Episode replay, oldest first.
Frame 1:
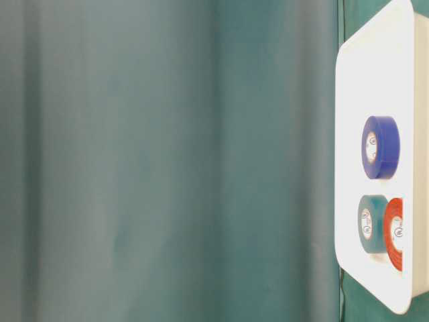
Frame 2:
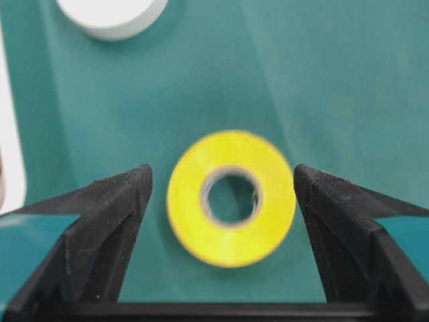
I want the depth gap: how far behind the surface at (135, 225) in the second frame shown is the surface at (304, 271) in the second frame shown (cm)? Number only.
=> 10.3
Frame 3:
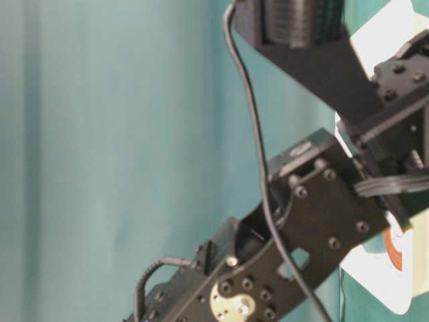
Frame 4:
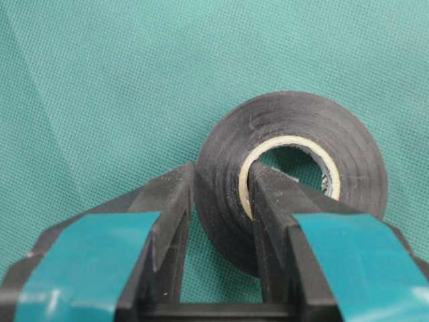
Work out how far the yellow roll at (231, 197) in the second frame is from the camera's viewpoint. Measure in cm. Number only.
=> 26.3
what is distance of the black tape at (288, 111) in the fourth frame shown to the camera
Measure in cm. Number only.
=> 14.5
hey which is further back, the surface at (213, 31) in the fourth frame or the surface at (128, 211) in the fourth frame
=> surface at (213, 31) in the fourth frame
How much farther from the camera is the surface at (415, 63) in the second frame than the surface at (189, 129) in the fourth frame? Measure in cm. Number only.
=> 9.5
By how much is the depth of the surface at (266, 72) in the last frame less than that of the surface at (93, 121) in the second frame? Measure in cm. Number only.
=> 11.6
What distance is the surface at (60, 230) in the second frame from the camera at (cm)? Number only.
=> 9.6
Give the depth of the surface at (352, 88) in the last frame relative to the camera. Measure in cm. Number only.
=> 16.4
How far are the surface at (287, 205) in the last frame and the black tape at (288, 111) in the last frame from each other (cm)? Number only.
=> 5.2
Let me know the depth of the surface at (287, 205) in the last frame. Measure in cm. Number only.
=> 10.1
